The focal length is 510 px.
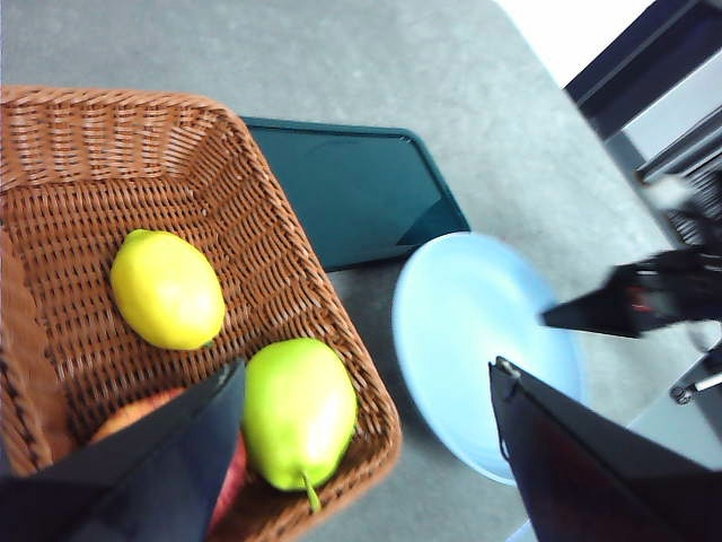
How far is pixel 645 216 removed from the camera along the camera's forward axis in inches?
35.82

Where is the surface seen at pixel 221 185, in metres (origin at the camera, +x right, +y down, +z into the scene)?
(-0.112, -0.065, 0.389)

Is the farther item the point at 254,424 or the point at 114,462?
the point at 254,424

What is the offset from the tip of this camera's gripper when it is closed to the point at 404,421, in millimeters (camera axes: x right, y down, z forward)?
(28, 93, 276)

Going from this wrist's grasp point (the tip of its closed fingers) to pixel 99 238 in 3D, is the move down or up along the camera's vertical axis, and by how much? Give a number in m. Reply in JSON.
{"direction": "up", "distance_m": 0.048}

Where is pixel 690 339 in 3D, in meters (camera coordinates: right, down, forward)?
(0.478, 0.101, 0.766)

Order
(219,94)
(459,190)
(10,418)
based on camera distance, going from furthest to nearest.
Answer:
1. (459,190)
2. (219,94)
3. (10,418)

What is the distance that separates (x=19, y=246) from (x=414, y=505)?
0.315 m

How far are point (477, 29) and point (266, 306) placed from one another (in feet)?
2.478

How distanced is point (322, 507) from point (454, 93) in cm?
62.0

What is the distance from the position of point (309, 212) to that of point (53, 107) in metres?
0.207

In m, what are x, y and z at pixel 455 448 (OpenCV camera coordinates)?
(0.061, 0.127, 0.367)

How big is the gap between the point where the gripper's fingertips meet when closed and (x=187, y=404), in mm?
47

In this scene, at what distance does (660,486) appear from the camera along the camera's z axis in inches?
2.79

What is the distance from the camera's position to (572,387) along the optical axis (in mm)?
463

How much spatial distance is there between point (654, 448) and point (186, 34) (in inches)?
20.97

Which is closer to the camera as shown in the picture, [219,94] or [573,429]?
[573,429]

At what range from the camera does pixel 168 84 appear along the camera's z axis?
45.1 centimetres

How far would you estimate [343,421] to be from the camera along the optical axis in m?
0.291

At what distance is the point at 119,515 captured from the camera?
7.6 cm

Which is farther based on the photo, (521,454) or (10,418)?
(10,418)

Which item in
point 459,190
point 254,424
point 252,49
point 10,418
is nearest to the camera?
point 10,418

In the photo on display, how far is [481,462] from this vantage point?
0.382m

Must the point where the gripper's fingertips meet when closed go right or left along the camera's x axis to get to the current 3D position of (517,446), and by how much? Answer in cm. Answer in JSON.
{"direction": "right", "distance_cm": 3.3}

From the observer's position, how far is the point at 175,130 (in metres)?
0.374

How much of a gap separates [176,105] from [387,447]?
0.273m

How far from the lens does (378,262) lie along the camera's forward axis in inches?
18.59
